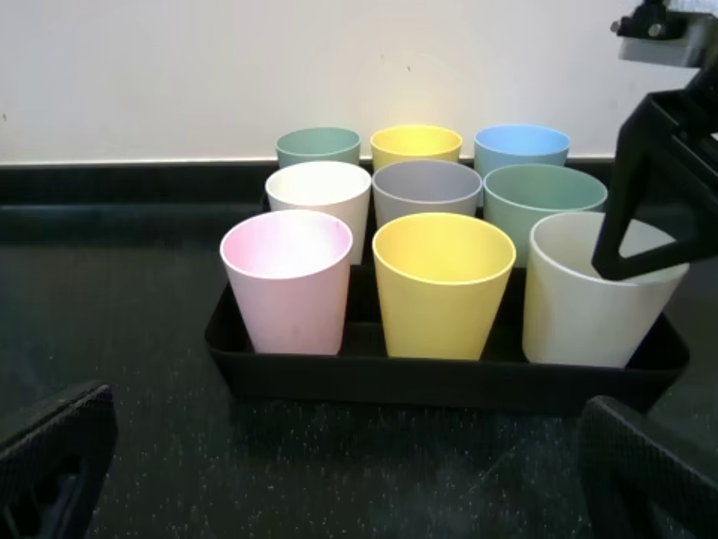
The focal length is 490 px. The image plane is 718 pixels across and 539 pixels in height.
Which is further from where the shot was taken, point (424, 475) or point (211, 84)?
point (211, 84)

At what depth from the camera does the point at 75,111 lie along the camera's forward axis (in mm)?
479

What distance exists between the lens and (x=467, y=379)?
0.260 m

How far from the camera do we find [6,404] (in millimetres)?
287

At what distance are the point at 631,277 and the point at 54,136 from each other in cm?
54.5

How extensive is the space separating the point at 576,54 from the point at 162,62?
37.2 cm

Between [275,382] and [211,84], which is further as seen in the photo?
[211,84]

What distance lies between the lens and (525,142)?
0.420 metres

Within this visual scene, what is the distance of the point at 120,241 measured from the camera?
17.99 inches

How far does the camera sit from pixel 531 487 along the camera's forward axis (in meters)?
0.242

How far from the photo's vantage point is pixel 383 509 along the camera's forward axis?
0.760ft

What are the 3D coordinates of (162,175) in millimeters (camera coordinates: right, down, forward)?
(-210, -100, 502)

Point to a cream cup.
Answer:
(585,301)

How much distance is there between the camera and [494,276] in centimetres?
23.7

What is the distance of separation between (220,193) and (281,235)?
0.806 ft

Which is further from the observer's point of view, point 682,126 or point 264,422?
point 264,422

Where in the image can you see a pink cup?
(287,277)

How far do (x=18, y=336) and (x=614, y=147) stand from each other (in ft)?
1.727

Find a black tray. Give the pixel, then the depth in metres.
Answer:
(450, 388), 0.267 metres

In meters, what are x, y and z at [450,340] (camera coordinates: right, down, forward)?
(0.048, 0.037, 0.258)

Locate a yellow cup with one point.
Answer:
(443, 285)
